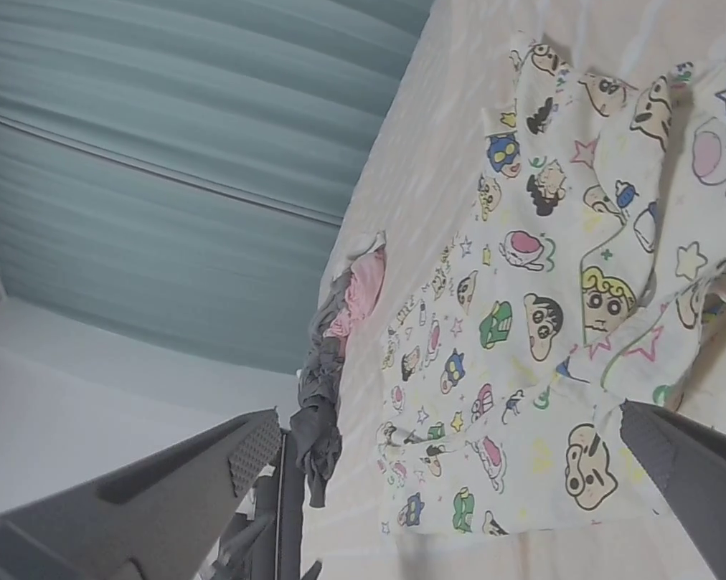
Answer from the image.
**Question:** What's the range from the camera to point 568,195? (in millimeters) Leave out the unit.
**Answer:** 270

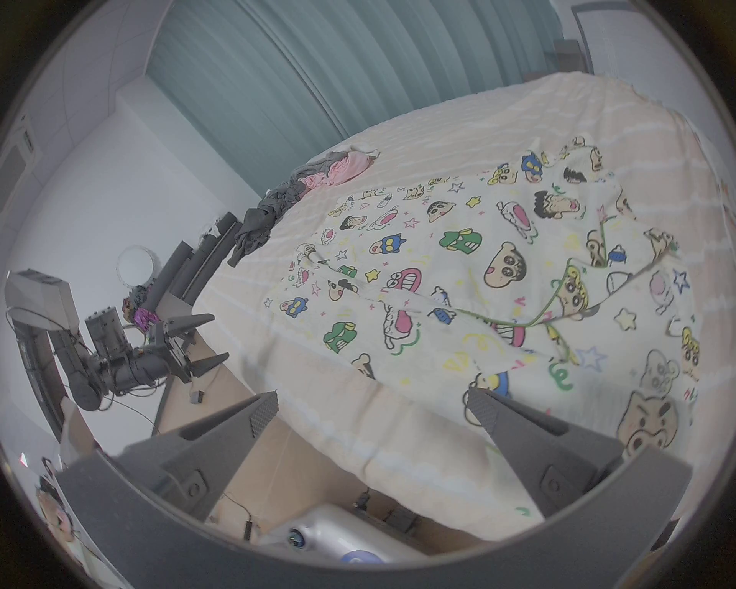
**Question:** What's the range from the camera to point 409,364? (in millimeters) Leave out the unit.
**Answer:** 168

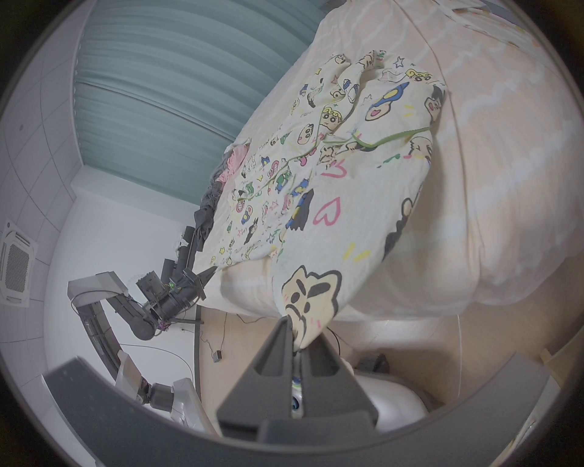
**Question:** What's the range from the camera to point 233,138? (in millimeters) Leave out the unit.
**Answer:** 1580

